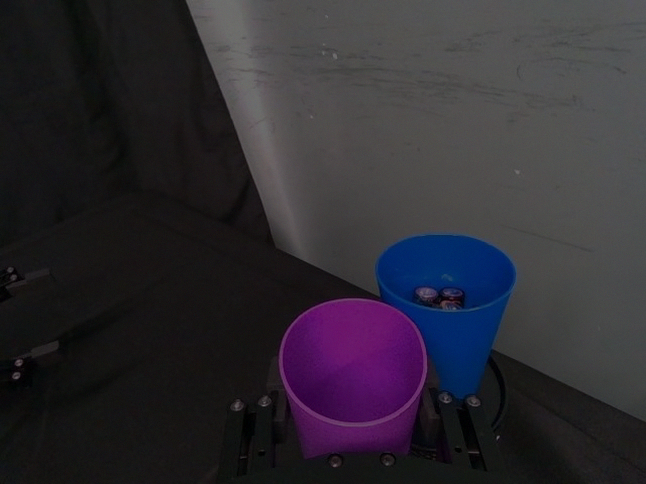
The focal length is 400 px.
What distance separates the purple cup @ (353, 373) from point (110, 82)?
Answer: 30 inches
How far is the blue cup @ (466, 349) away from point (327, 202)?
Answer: 28 inches
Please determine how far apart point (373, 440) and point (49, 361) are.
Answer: 12 inches
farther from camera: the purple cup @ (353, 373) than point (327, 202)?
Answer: No
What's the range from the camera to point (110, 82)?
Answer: 28 inches
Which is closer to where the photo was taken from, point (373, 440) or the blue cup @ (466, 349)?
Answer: Point (373, 440)
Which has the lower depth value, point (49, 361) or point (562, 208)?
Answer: Point (49, 361)
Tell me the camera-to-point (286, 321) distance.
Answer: 17 inches
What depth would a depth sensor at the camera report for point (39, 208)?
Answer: 28 inches
